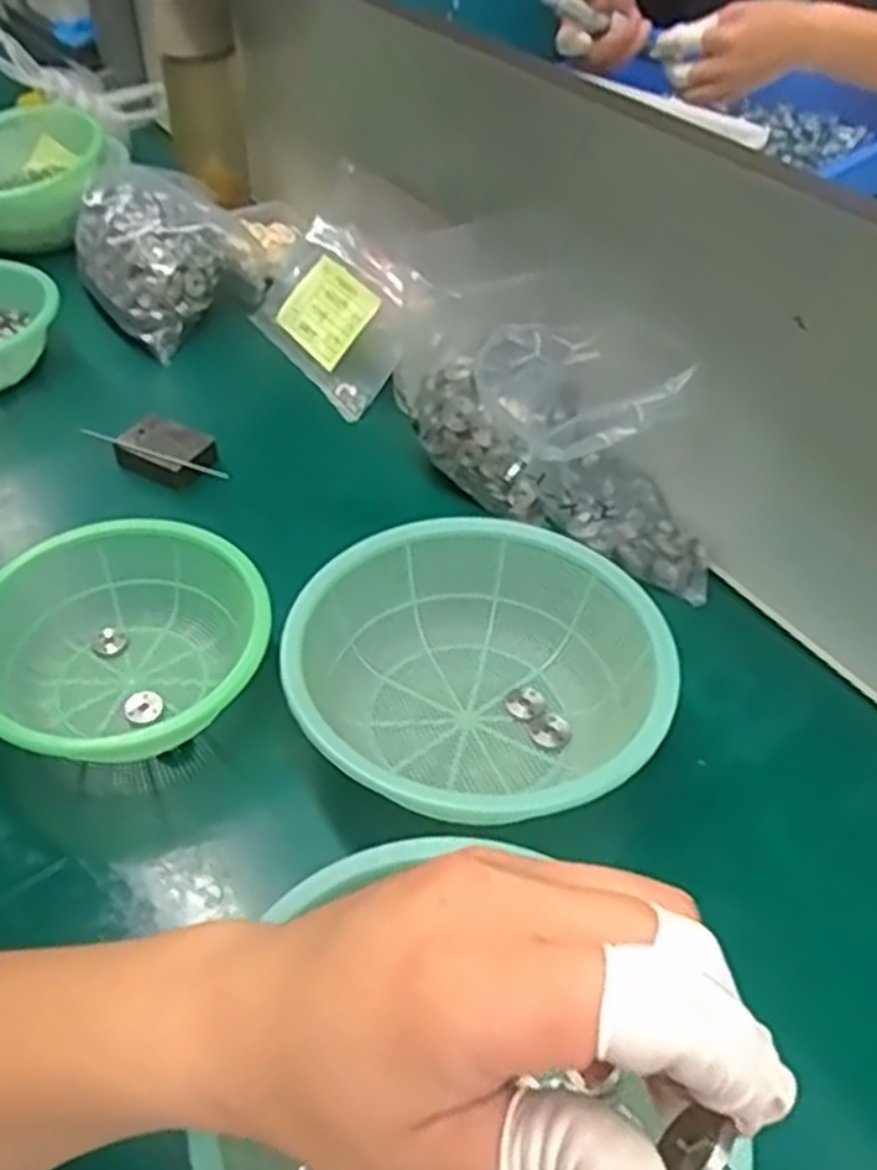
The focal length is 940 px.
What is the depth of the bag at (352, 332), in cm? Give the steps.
Endpoints: (419, 274), (329, 403)
Real size ≈ 12.6 cm
Size in the image = √((419 − 329)² + (403 − 274)²) = 157 px
Depth = focal length × real size / size in the image = 940 × 12.6 / 157 = 75.4 cm
